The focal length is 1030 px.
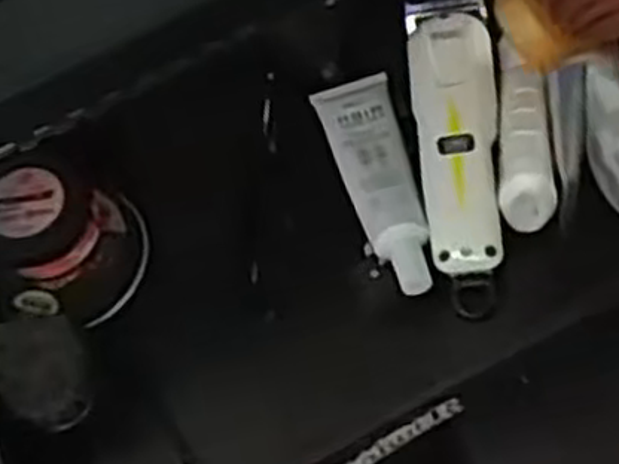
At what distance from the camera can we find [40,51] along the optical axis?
1.761ft

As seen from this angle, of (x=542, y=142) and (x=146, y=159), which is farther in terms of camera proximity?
(x=146, y=159)

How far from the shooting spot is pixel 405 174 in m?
0.537

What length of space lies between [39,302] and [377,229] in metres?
0.178

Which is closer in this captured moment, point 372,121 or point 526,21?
point 526,21

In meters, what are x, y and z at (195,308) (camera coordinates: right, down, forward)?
(-0.063, 0.043, 0.585)

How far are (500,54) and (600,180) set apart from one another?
9.4cm

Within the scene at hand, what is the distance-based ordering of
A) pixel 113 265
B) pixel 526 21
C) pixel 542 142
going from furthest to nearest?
pixel 113 265 → pixel 542 142 → pixel 526 21

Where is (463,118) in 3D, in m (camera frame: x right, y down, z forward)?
(0.080, -0.059, 0.528)

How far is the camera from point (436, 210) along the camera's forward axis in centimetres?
51.6

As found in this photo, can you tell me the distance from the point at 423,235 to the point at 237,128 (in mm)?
126

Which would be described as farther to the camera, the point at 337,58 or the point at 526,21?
the point at 337,58

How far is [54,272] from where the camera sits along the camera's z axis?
1.793 ft

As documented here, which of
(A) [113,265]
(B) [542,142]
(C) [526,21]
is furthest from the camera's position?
(A) [113,265]

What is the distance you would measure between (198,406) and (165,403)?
20 mm

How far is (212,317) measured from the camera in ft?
1.909

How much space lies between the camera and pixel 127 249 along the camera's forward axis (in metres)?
0.559

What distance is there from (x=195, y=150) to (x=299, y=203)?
6.4 cm

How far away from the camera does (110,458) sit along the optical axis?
57.3 cm

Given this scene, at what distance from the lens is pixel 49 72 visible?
1.775ft

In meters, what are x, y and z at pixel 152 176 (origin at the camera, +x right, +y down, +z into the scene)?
(-0.086, -0.031, 0.571)

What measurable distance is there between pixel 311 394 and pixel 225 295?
7.8cm

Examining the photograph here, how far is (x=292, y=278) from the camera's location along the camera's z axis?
0.568m
